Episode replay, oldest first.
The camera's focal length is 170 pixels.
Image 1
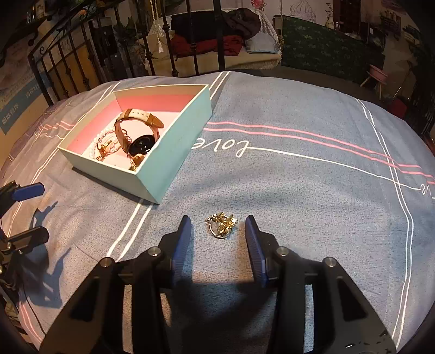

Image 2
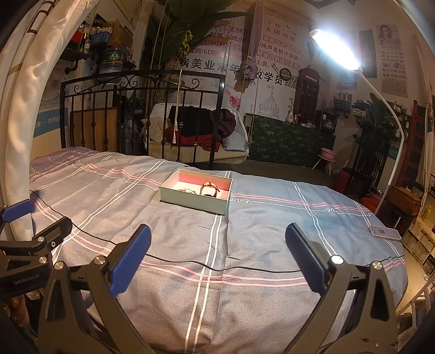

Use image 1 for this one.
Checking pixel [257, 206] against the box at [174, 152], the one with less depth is pixel [257, 206].
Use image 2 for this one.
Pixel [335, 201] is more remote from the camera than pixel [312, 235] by 8 inches.
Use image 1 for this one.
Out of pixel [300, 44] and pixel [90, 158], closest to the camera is pixel [90, 158].
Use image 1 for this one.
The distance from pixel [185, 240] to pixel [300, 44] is 94 inches.
